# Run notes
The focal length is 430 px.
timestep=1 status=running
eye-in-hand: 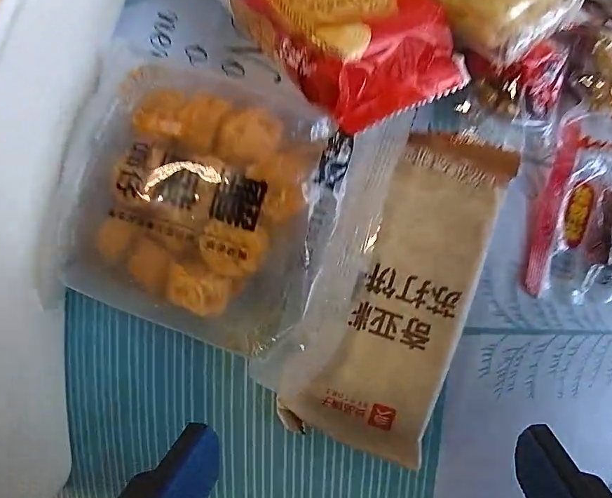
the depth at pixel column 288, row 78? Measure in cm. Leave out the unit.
15.1
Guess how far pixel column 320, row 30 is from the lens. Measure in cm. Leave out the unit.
13.2
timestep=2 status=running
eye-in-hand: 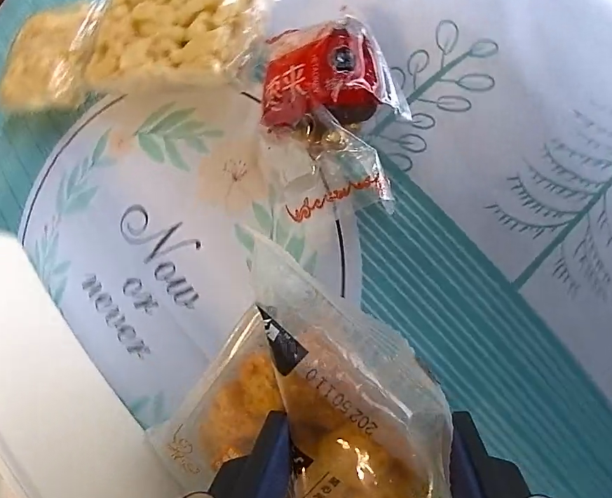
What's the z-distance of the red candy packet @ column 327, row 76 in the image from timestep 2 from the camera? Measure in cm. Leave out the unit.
13.3
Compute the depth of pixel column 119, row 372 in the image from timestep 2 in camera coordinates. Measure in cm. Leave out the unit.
18.2
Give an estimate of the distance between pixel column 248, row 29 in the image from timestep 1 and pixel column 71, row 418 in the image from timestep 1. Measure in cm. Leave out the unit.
18.3
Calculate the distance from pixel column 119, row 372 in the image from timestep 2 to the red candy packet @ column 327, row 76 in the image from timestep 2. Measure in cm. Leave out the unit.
15.3
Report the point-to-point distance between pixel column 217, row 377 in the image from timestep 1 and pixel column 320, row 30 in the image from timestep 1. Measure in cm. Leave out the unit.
13.5
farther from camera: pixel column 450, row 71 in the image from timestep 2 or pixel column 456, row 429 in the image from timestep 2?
pixel column 450, row 71 in the image from timestep 2
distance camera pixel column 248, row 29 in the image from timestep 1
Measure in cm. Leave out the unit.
16.4
